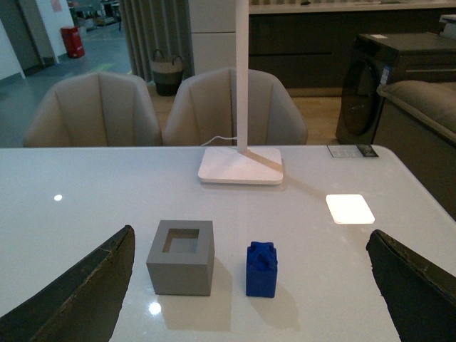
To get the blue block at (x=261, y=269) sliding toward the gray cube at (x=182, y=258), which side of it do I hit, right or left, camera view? right
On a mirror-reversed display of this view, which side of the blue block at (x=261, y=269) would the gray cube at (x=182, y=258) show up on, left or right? right
